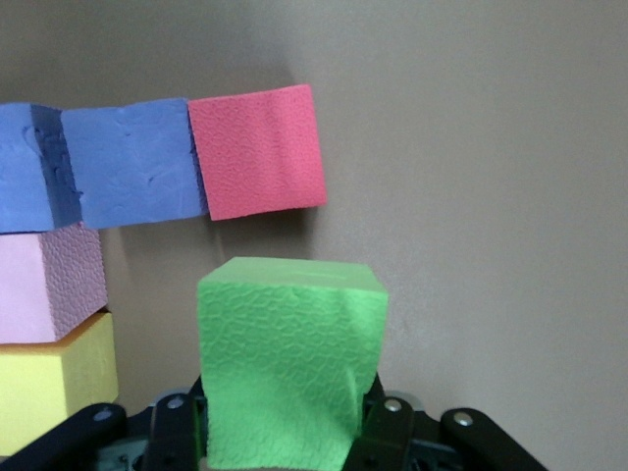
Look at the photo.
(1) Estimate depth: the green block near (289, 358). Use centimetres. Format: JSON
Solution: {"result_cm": 11.9}
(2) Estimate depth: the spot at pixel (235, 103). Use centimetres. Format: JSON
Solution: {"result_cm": 18.1}
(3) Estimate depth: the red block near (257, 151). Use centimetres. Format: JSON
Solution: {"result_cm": 18.6}
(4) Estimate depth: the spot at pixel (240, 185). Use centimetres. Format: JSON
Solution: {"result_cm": 18.9}
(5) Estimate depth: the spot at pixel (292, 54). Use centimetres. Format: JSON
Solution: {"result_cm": 23.2}
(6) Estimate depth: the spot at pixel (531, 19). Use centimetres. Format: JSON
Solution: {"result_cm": 23.4}
